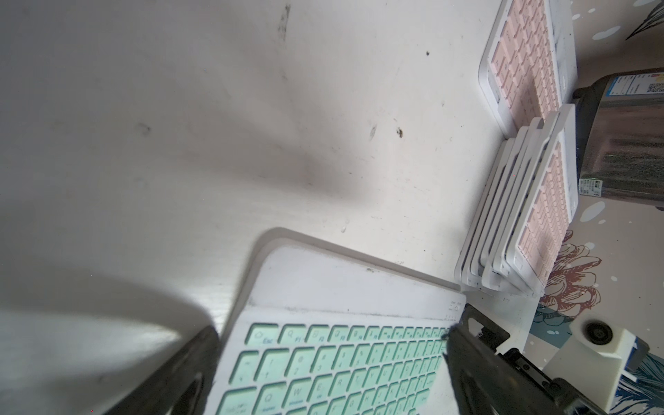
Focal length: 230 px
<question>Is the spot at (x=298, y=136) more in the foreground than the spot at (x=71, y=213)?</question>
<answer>no</answer>
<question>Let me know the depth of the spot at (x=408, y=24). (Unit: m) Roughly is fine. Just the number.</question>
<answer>0.12</answer>
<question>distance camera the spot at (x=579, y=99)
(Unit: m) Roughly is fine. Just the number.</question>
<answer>0.38</answer>
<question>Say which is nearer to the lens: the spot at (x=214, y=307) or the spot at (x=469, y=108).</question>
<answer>spot at (x=214, y=307)</answer>
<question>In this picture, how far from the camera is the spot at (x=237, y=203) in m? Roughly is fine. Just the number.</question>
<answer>0.09</answer>
